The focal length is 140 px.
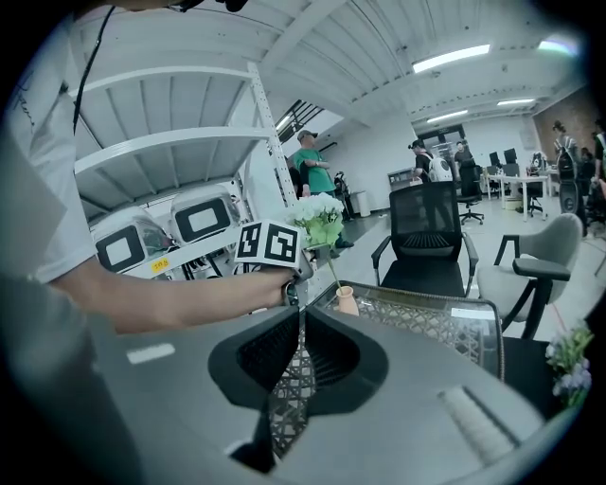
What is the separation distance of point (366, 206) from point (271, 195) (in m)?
3.435

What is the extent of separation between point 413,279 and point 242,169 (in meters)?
1.442

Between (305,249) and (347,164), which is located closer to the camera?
(305,249)

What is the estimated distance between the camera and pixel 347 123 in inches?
113.01

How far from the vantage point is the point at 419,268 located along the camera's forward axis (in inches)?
32.45

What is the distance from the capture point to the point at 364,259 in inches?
84.23

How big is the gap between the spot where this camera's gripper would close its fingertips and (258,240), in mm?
113

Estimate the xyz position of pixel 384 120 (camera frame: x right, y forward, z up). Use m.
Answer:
(2.109, 2.825, 3.048)

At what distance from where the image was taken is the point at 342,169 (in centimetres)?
398.7

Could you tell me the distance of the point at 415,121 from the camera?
263.7 centimetres

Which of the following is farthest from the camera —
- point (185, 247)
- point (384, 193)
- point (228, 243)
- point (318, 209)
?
point (384, 193)

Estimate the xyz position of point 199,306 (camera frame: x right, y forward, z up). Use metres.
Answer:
(-0.125, 0.139, -0.082)

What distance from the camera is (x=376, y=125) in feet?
9.831

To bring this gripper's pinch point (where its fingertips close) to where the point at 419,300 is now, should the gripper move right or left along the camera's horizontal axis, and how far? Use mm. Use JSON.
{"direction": "right", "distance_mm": 397}

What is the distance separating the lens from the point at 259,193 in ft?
3.416

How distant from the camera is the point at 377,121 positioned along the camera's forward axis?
2937 millimetres

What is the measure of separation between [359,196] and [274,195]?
10.887ft

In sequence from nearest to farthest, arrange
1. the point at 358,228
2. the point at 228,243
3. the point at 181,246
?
1. the point at 228,243
2. the point at 181,246
3. the point at 358,228

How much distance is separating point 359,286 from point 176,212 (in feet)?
2.833

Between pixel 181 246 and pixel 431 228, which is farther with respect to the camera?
pixel 431 228

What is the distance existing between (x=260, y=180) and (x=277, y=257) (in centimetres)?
100.4

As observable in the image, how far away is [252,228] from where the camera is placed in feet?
0.681

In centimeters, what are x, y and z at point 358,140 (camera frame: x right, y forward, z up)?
(151.7, 341.5, 270.4)

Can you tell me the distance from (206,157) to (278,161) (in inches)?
15.39

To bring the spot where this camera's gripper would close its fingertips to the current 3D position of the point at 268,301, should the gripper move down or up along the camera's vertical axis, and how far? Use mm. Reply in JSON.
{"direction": "down", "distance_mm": 43}

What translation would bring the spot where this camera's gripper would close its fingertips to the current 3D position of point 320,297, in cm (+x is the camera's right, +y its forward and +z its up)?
(7.8, 48.1, -20.6)

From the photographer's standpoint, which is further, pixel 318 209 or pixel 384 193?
pixel 384 193
